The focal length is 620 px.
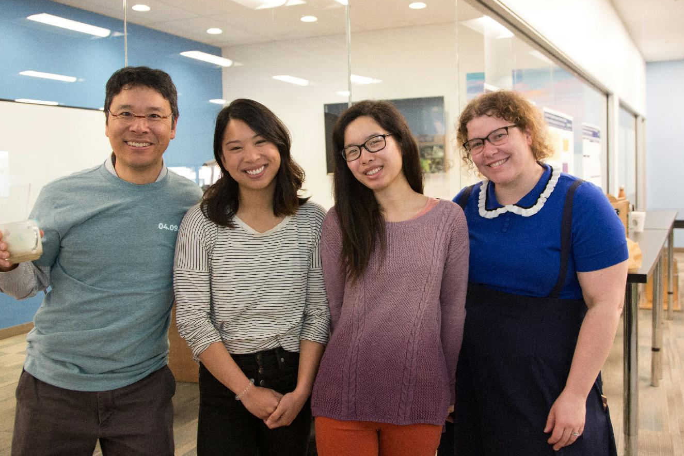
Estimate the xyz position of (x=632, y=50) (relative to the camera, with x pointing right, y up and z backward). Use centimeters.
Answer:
(449, 275, -971)

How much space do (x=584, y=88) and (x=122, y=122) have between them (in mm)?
5996

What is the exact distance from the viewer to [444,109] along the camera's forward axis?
3061 millimetres

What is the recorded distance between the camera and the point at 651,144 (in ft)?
38.6

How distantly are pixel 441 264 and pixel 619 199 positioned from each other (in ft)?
13.4

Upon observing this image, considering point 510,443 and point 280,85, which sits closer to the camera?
point 510,443

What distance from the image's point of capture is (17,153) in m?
1.90

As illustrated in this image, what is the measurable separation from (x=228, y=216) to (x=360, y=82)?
3.49 feet

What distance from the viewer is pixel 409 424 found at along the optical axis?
58.1 inches

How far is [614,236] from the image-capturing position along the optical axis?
1458mm

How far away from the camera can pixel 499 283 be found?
1578 mm

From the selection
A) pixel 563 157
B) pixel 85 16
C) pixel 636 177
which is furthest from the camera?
pixel 636 177

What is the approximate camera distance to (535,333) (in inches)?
60.7

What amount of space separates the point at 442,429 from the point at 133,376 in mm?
830

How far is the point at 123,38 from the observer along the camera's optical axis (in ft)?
6.24

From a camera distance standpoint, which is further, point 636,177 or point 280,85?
point 636,177

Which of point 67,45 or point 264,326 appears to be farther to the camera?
point 67,45

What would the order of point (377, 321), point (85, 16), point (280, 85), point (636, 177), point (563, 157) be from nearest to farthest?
1. point (377, 321)
2. point (85, 16)
3. point (280, 85)
4. point (563, 157)
5. point (636, 177)

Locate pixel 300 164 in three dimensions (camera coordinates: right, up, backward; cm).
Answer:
(-15, 23, -228)

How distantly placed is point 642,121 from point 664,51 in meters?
1.29

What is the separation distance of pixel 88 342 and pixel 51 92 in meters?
0.83

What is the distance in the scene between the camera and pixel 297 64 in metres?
2.25

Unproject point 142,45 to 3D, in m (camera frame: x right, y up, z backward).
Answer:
(-0.62, 0.57, -1.93)
